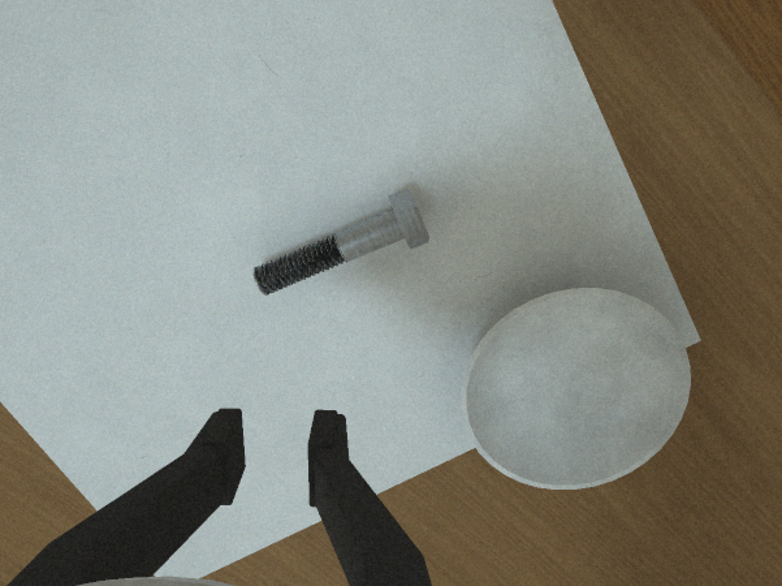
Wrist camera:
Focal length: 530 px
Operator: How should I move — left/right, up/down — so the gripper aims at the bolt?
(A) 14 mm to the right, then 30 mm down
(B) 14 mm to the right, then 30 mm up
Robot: B
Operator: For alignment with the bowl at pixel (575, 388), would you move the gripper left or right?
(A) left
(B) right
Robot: B
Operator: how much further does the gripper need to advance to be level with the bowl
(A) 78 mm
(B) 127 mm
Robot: B
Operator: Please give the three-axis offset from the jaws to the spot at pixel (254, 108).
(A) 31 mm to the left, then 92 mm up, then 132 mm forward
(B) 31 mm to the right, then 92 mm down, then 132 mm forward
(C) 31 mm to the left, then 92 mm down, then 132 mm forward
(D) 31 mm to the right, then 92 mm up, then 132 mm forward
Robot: A
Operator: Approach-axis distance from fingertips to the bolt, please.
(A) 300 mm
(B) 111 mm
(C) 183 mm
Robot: B
